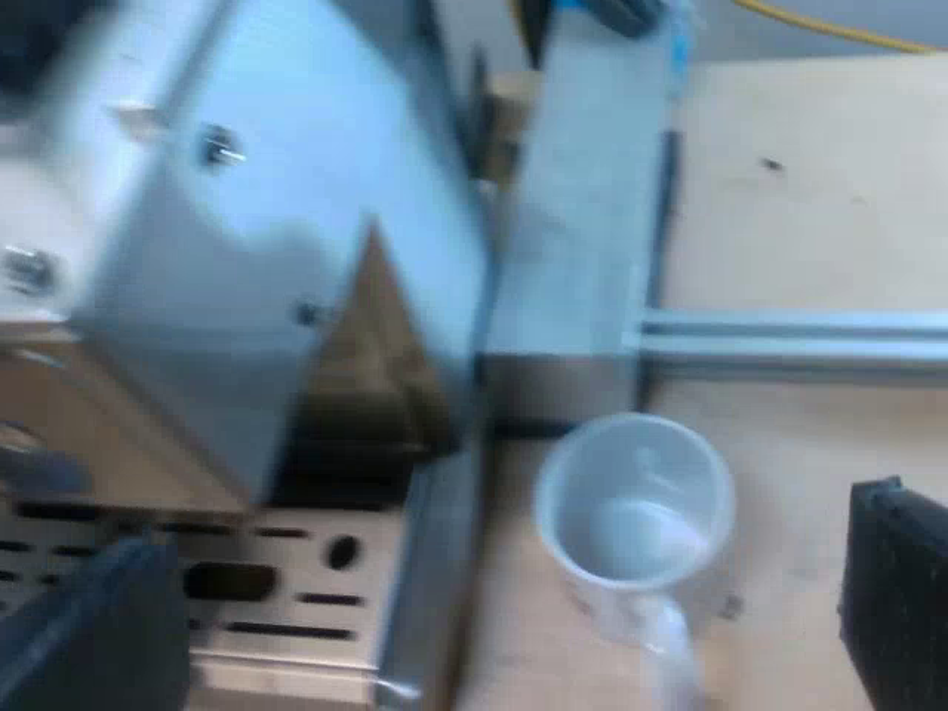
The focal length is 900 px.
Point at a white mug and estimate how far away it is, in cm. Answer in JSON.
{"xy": [633, 511], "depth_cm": 45.6}
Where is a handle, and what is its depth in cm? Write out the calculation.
Position in the image: (662, 636)
Opposite edges: (652, 658), (691, 649)
Apparent size = √((691 - 652)² + (658 - 649)²) = 40 px
Real size ≈ 1.6 cm
Depth = focal length × real size / apparent size = 900 × 1.6 / 40 = 36.0 cm
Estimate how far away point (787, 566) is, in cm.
45.7
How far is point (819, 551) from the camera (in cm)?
45.8
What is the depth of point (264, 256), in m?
0.258
